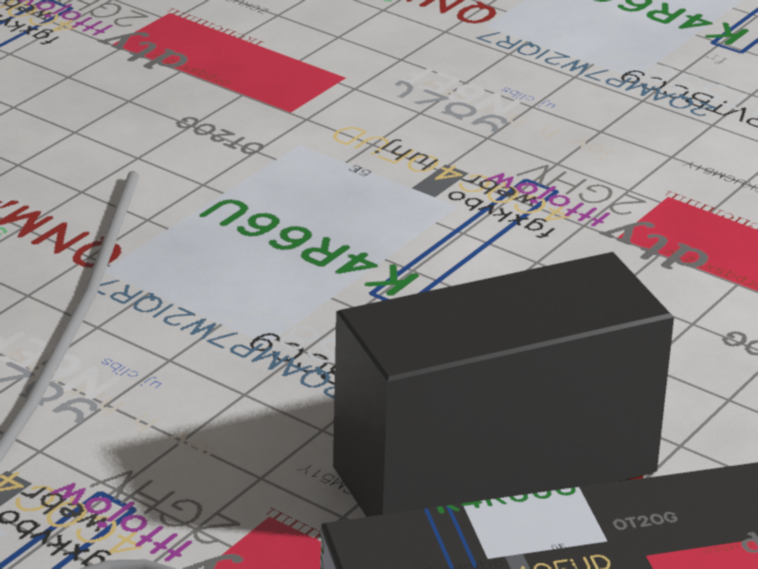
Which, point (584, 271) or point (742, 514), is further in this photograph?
point (584, 271)

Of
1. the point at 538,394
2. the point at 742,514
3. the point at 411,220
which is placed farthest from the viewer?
the point at 411,220

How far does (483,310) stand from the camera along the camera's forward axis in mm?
771

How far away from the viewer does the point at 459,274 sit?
2.970 ft

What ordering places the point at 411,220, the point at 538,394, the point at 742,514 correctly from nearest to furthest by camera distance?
the point at 742,514, the point at 538,394, the point at 411,220

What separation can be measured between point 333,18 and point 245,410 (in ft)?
0.964

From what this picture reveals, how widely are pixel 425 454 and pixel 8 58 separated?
1.172 feet

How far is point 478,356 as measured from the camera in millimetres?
750

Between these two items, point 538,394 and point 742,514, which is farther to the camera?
point 538,394

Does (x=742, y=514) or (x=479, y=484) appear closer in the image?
(x=742, y=514)

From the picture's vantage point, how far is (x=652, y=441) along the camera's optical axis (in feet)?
2.618

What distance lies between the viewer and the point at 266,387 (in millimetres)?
842

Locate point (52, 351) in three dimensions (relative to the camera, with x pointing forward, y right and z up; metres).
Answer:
(0.850, -0.113, -0.023)

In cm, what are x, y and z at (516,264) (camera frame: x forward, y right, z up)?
(91.2, 5.1, 0.8)

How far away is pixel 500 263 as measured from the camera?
91.3 cm

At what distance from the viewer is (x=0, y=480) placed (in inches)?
31.29

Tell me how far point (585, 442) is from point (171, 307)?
175 millimetres

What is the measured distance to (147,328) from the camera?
0.870 m

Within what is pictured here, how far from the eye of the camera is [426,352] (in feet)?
2.465

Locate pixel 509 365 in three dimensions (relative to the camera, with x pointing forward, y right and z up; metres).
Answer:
(0.756, 0.040, -0.025)

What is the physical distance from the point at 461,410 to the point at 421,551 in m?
0.260

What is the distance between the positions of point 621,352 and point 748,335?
11.9 cm

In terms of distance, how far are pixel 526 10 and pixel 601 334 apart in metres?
0.351
